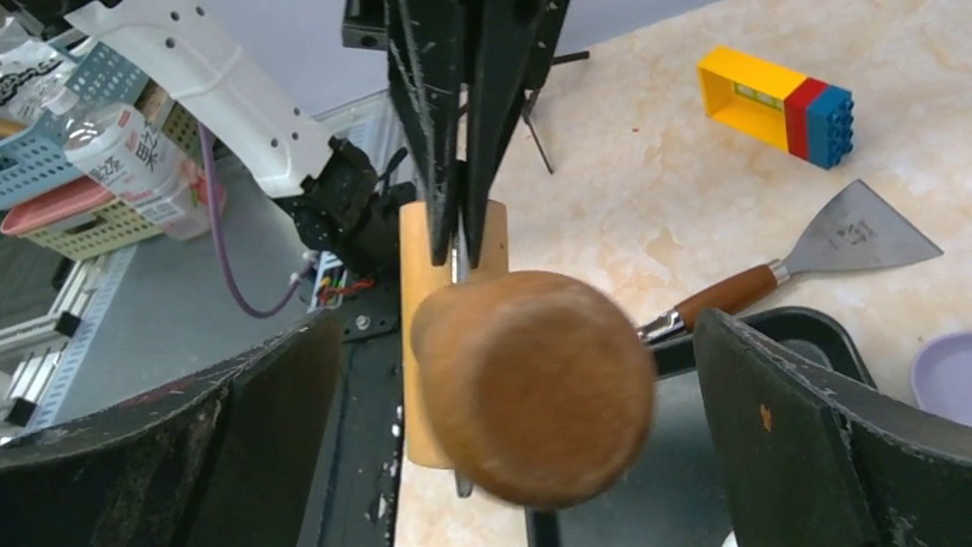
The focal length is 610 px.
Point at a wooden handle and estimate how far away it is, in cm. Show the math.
Pixel: (746, 287)
Opposite edges: (682, 317), (774, 276)
Size in the image = √((774 - 682)² + (317 - 276)²) = 101 px
Real size ≈ 7.6 cm
Distance from the camera = focal length · real size / size in the image = 610 · 7.6 / 101 = 45.9 cm
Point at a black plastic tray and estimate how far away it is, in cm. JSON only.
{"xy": [655, 526], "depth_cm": 39.9}
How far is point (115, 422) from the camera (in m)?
0.079
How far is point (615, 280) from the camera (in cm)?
52.6
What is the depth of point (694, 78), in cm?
63.9
